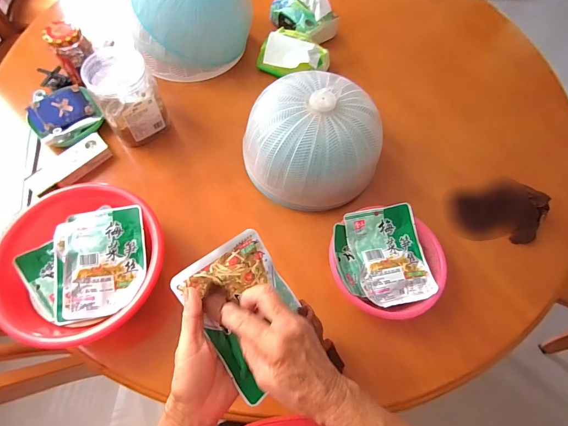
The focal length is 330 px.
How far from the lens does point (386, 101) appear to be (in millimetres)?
714

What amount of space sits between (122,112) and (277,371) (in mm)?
482

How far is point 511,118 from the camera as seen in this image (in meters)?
0.682

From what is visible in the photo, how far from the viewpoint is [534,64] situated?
74.9 cm

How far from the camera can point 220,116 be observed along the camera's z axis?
0.651m

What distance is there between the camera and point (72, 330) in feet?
1.461

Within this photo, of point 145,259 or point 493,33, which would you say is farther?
point 493,33

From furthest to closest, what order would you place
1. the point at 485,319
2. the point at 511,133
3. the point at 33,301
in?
the point at 511,133 → the point at 485,319 → the point at 33,301

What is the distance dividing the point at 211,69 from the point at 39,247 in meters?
0.460

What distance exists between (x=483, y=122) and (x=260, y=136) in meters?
0.468

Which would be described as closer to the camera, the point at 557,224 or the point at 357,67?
the point at 557,224

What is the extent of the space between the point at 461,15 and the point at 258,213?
690 mm

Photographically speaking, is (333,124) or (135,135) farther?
(135,135)

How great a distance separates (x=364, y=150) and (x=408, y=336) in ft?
0.949

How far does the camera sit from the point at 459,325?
0.522 meters

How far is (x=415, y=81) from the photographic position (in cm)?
72.6

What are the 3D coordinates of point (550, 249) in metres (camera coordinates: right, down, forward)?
(0.440, 0.061, 0.565)

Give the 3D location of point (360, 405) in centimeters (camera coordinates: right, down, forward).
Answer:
(6.5, 16.6, 28.7)

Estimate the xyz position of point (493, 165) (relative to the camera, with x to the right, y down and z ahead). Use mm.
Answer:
(391, -90, 633)

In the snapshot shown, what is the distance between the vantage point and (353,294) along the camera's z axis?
0.475m

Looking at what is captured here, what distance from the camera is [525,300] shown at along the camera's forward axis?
21.32 inches

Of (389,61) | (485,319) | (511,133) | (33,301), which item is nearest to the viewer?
(33,301)

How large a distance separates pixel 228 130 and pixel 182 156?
10.2cm
